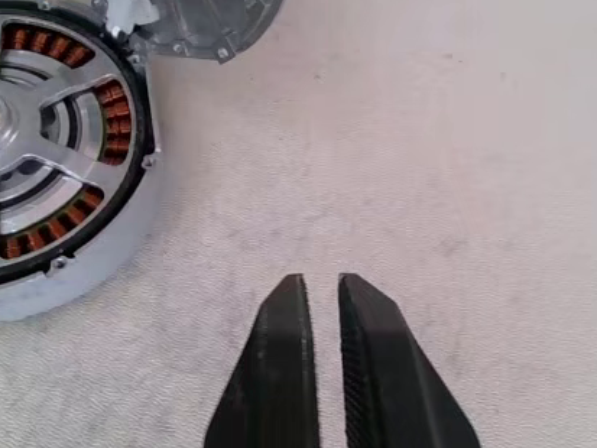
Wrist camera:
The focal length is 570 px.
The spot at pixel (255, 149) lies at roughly 17.8 centimeters from the camera.
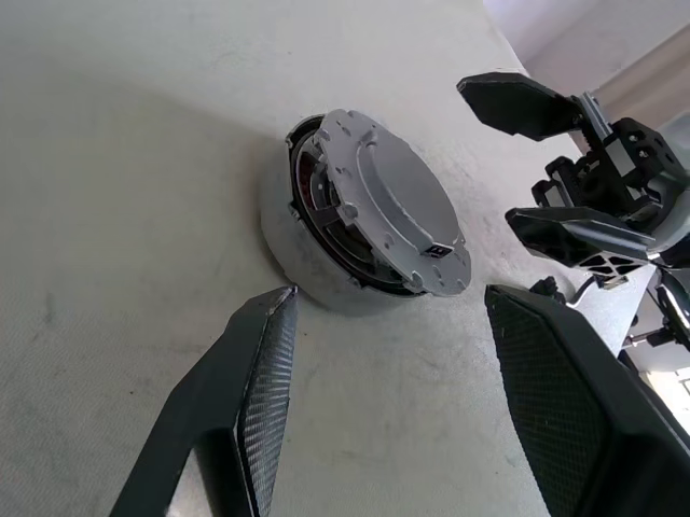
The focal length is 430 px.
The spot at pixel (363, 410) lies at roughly 16.3 centimeters from the camera.
